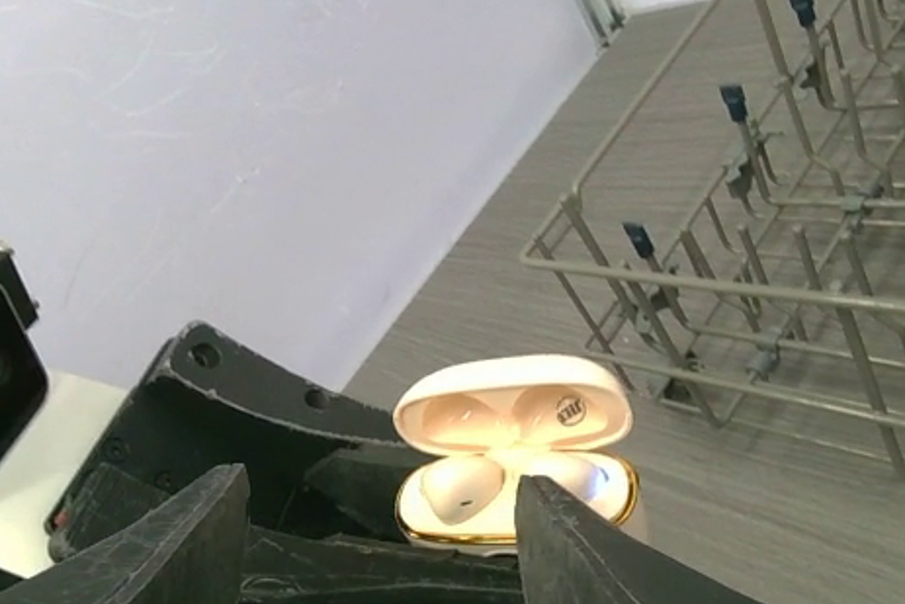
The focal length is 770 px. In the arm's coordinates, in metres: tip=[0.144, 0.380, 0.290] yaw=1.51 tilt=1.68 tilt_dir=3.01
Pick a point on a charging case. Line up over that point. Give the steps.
Charging case: at (513, 411)
Spot straight below the gripper: (450, 563)
Offset right in the image ~ 0.025 m
Offset up in the image ~ 0.022 m
Image right, in the arm's axes = (cos(yaw), sin(yaw)) = (cos(1.51), sin(1.51)) = (0.061, 0.998)
Image up, in the arm's axes = (-sin(yaw), cos(yaw)) = (-0.998, 0.061)
Move = offset right * image right + offset up * image up = 0.025 * (0.061, 0.998) + 0.022 * (-0.998, 0.061) = (-0.020, 0.026) m
New position = tip + move = (0.144, 0.380) + (-0.020, 0.026) = (0.124, 0.406) m
Length of the move = sqrt((-0.020)**2 + 0.026**2) = 0.033 m
Lined up before moving (within 0.02 m)? 0.033 >= 0.02, so no
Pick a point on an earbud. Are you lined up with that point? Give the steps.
Earbud: at (460, 485)
Spot straight below the gripper: (450, 563)
Offset right in the image ~ 0.008 m
Offset up in the image ~ 0.011 m
Image right, in the arm's axes = (cos(yaw), sin(yaw)) = (cos(1.51), sin(1.51)) = (0.061, 0.998)
Image up, in the arm's axes = (-sin(yaw), cos(yaw)) = (-0.998, 0.061)
Move = offset right * image right + offset up * image up = 0.008 * (0.061, 0.998) + 0.011 * (-0.998, 0.061) = (-0.010, 0.009) m
New position = tip + move = (0.144, 0.380) + (-0.010, 0.009) = (0.134, 0.389) m
Length of the move = sqrt((-0.010)**2 + 0.009**2) = 0.013 m
Lined up (within 0.02 m)? 0.013 < 0.02, so yes
